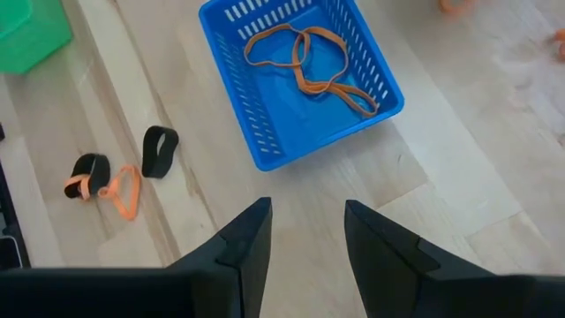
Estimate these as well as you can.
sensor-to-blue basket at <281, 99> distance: 272 mm
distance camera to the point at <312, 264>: 251 mm
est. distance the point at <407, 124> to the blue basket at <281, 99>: 115 mm
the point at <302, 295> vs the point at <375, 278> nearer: the point at <375, 278>
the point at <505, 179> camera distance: 222 mm
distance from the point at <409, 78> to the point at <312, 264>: 183 mm
